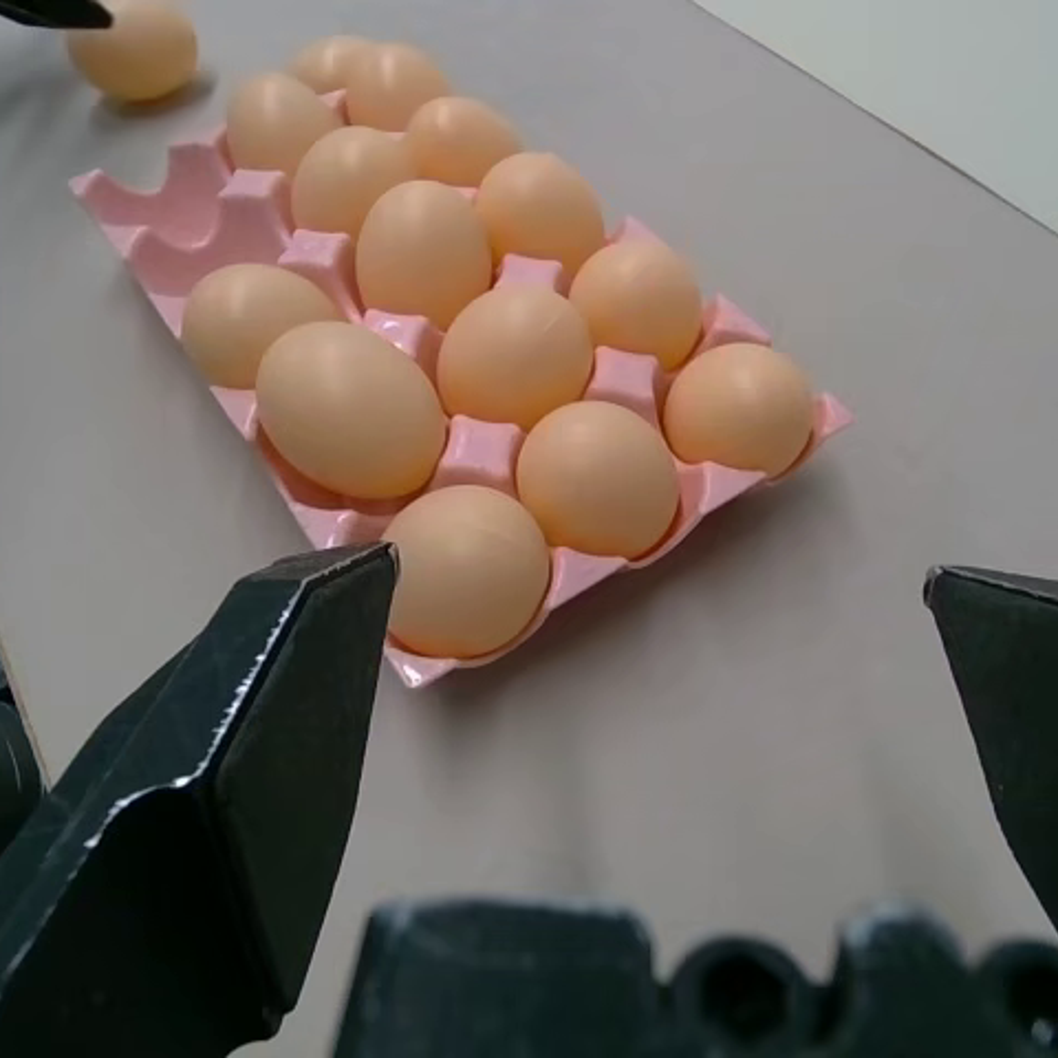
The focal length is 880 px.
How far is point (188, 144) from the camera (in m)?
0.298
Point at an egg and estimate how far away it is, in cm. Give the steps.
Location: (474, 560)
Edge pixels: (464, 485), (472, 655)
Span in the image = √((472 − 464)² + (655 − 485)²) = 170 px
True span ≈ 3.8 cm
Distance from the camera = focal length × true span / span in the image = 880 × 3.8 / 170 = 19.7 cm
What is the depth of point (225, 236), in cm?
28.0
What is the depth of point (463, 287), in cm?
25.1
